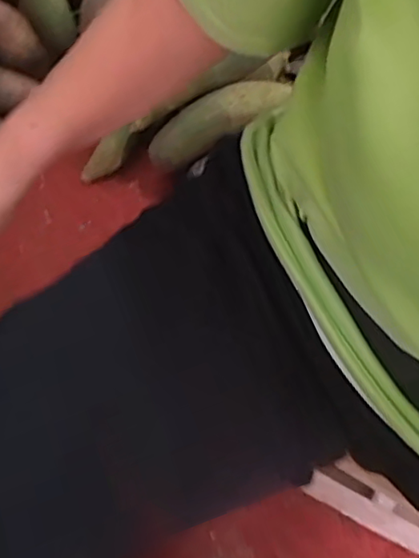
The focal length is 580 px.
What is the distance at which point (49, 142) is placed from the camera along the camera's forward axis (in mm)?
354

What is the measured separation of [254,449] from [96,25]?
0.916ft

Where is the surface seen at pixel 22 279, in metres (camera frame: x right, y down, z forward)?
(-0.229, -0.002, 0.699)

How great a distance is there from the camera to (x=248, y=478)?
372 millimetres

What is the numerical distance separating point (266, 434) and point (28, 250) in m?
0.424

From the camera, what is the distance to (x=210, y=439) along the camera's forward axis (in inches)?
14.79

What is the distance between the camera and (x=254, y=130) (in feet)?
1.316

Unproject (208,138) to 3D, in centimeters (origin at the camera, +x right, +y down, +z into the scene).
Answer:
(-0.1, -17.4, 70.0)

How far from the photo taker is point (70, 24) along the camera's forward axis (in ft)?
2.438

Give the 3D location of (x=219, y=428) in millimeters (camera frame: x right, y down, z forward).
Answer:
(3, 86, 378)

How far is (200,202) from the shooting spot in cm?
38.2

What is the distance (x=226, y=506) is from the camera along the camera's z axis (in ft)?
1.193

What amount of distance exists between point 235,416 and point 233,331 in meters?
0.050

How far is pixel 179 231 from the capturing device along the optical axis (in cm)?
38.0

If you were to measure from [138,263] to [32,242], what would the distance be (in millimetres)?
372

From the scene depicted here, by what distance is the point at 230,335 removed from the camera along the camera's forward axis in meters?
0.391

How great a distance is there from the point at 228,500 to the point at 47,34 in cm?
65.1

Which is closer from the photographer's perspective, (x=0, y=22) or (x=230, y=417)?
(x=230, y=417)
